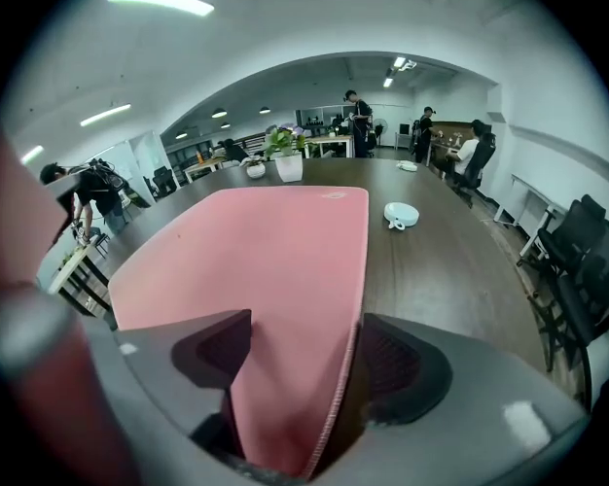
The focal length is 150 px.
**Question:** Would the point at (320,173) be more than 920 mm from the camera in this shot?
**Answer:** No

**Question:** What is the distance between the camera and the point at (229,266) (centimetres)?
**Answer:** Estimated at 15.9 cm.

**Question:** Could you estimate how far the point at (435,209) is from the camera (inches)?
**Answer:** It's 8.1 in away.

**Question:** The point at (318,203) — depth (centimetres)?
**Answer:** Somewhere near 24.6 cm.

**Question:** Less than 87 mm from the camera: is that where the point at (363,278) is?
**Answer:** No

